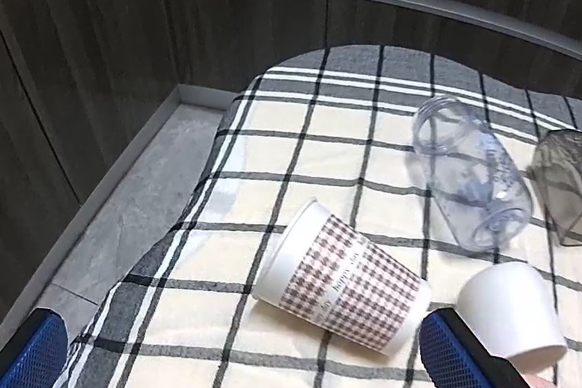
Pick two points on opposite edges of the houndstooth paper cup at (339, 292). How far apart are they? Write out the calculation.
Actual size ≈ 5.8 cm
Endpoints: (322, 328), (367, 238)
Size in the image = √((367 − 322)² + (328 − 238)²) = 101 px
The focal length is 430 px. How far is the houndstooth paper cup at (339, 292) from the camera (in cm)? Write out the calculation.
Distance from the camera = focal length × actual size ÷ size in the image = 430 × 5.8 ÷ 101 = 24.7 cm
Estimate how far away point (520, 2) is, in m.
0.610
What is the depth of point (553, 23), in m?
0.603
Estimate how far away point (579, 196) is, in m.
0.258
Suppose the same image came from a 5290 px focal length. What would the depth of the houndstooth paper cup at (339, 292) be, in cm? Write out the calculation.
Distance from the camera = focal length × actual size ÷ size in the image = 5290 × 5.8 ÷ 101 = 303.8 cm
